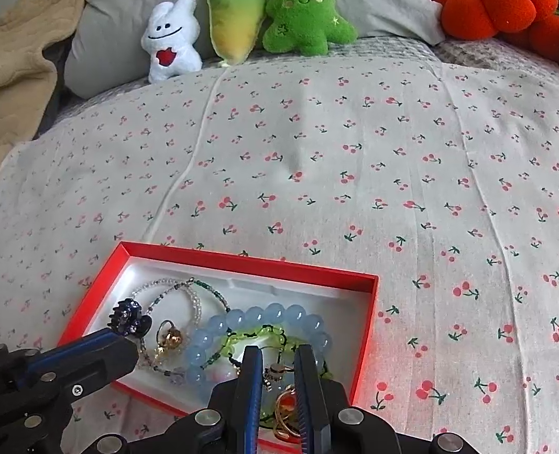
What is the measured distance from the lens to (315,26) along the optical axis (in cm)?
47.7

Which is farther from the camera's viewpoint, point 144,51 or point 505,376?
point 144,51

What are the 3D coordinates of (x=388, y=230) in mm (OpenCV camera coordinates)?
(80, 1, 228)

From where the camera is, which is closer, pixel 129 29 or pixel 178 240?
pixel 178 240

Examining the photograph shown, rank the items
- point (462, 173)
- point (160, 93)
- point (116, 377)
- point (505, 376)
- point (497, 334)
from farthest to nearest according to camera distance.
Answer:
1. point (160, 93)
2. point (462, 173)
3. point (497, 334)
4. point (505, 376)
5. point (116, 377)

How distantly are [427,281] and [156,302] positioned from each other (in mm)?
178

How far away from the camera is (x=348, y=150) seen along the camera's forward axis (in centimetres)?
30.4

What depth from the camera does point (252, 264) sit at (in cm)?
17.9

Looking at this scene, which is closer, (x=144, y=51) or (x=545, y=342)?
(x=545, y=342)

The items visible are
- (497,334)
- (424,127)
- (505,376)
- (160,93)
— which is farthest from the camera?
(160,93)

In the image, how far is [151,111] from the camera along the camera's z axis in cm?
41.1

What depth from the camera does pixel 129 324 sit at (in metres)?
0.170

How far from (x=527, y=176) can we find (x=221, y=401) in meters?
0.333

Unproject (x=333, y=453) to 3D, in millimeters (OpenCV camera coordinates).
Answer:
(13, 54, 63)

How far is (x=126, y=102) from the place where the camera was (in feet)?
1.431

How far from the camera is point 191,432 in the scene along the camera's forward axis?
0.065 m

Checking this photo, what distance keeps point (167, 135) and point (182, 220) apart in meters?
0.160

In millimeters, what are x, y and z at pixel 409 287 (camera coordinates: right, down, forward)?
(87, 39, 201)

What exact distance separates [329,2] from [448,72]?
0.252 meters

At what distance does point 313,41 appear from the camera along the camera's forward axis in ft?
1.625

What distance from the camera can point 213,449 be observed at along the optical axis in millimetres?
64

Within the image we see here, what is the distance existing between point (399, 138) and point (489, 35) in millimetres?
500

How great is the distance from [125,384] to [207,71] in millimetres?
447
